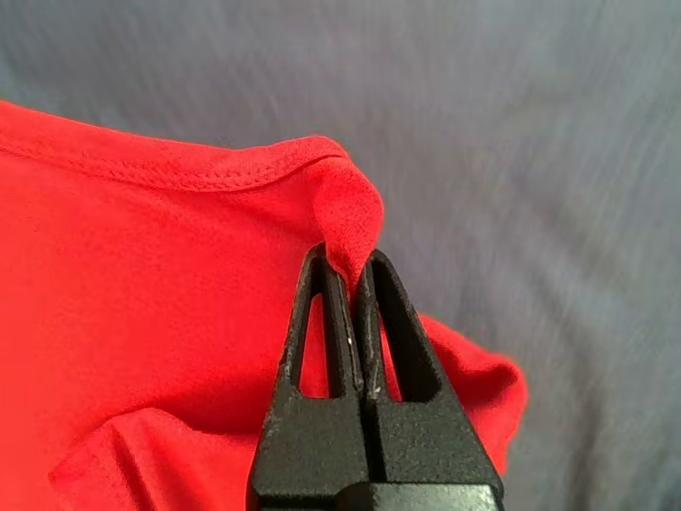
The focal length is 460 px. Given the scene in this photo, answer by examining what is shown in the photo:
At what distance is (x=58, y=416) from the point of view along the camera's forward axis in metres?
0.170

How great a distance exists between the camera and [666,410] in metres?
0.178

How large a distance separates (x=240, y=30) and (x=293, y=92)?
0.042 m

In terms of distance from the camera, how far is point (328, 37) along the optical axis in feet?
0.672

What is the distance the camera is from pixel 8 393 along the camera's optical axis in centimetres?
17.2

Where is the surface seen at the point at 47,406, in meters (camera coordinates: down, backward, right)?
(0.060, -0.171, -0.116)

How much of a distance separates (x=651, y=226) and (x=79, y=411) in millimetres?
237

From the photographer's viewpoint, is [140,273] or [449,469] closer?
[449,469]

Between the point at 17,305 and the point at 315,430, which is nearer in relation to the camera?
the point at 315,430

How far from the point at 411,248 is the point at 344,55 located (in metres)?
0.091

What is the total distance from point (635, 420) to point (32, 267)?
9.45 inches

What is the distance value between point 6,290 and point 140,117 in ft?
0.312

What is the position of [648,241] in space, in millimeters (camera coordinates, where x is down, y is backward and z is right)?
(-5, -190, 122)

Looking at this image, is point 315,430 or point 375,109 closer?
point 315,430

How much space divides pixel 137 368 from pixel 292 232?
0.258ft

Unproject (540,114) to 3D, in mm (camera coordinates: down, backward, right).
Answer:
(-58, -193, 82)

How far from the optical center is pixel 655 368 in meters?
0.181

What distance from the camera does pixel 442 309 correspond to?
195mm

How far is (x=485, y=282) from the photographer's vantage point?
19.3 cm

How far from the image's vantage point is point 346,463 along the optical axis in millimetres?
70

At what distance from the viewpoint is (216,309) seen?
16.5 centimetres
